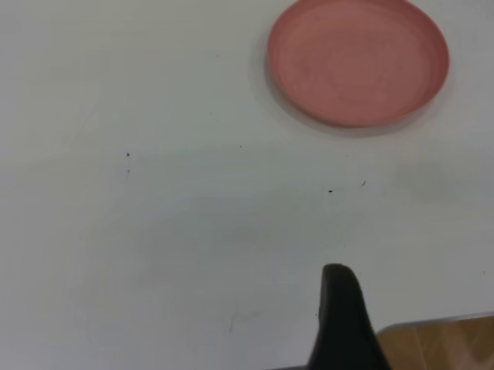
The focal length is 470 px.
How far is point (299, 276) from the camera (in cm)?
42.7
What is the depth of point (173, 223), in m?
0.450
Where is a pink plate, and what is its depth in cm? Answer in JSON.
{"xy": [356, 61], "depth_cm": 53.6}
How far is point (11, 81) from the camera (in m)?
0.528
